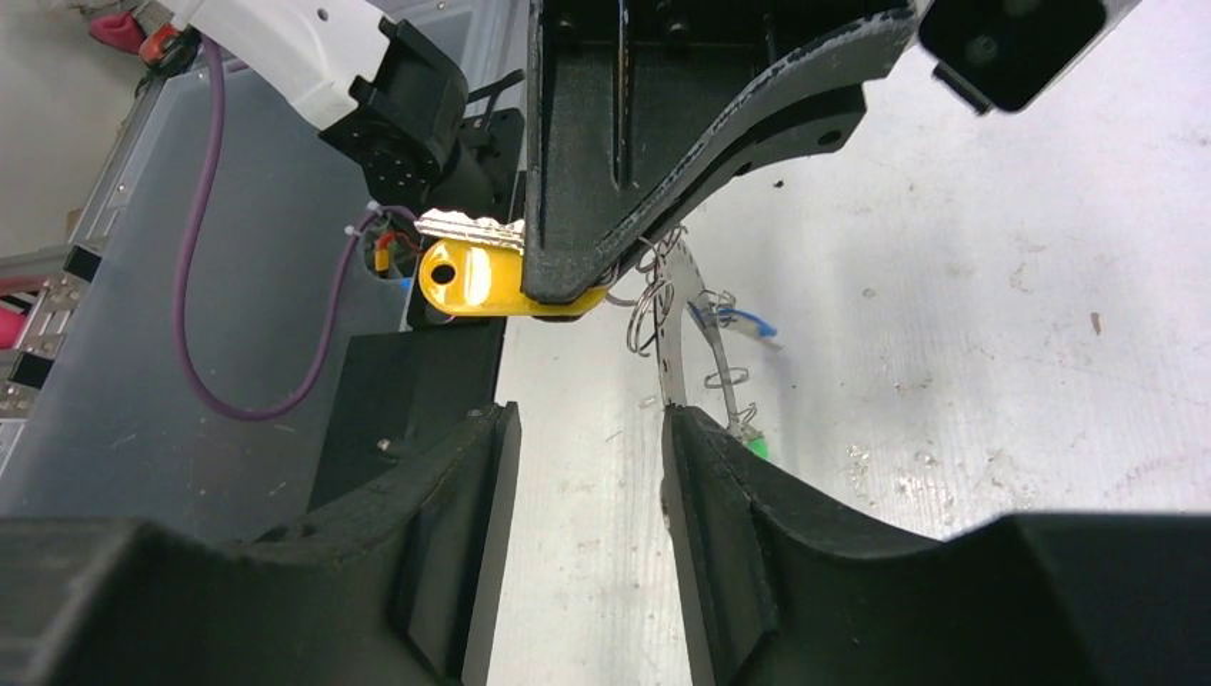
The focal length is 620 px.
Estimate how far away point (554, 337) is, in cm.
42.3
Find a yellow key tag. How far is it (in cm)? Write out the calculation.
Location: (469, 272)
Edge pixels: (507, 315), (518, 252)
Apparent span = √((518 - 507)² + (315 - 252)²) = 64 px
Real span ≈ 1.6 cm
Depth = focal length × real span / apparent span = 620 × 1.6 / 64 = 15.5 cm
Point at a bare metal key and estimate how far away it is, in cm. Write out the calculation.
Location: (443, 225)
Edge pixels: (416, 222), (523, 236)
Apparent span = √((523 - 416)² + (236 - 222)²) = 108 px
Real span ≈ 2.7 cm
Depth = focal length × real span / apparent span = 620 × 2.7 / 108 = 15.5 cm
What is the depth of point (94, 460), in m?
0.533
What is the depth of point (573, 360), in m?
0.411
